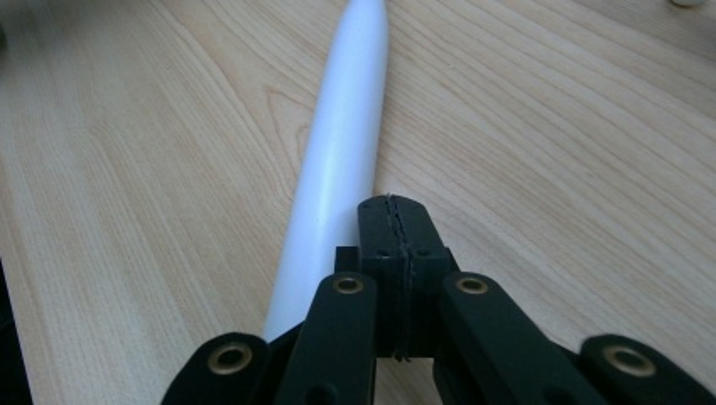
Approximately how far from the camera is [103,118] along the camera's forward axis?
6.93 inches

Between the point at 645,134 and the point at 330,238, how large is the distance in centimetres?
11.9

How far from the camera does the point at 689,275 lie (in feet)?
0.348

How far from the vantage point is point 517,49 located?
156 mm

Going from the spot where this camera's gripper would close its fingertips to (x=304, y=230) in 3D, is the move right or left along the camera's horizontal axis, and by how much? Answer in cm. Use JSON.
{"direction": "left", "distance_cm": 2.6}

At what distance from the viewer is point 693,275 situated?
0.347 ft

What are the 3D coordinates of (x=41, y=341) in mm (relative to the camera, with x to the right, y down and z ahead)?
(-110, 49, 127)

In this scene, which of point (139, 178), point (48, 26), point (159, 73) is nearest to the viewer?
point (139, 178)

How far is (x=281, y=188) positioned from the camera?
142 mm

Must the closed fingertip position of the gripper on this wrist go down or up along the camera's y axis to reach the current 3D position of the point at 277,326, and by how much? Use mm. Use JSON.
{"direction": "down", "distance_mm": 25}

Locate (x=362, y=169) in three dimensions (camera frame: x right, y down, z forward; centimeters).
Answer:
(0.2, -1.1, 12.8)

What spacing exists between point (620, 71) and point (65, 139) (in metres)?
0.246

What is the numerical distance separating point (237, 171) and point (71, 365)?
0.282ft

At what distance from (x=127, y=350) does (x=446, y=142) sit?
133mm

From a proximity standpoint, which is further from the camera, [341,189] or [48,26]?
[48,26]

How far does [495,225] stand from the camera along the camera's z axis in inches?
4.78

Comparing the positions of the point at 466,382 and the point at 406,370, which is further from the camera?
the point at 406,370

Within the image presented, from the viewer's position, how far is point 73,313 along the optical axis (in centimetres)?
13.0

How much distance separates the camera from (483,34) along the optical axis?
0.536 feet

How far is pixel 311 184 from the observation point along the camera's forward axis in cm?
12.6

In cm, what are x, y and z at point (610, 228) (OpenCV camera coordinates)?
(8.0, 0.8, 11.6)

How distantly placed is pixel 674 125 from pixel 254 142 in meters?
0.158

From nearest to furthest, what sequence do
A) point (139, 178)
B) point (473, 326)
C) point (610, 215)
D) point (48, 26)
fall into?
point (473, 326), point (610, 215), point (139, 178), point (48, 26)

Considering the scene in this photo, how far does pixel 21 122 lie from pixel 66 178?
0.056m

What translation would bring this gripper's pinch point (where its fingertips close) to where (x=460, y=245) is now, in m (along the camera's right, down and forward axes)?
(0.025, 0.008, 0.008)

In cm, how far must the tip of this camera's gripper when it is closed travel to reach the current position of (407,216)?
2.2

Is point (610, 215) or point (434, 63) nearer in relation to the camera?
point (610, 215)
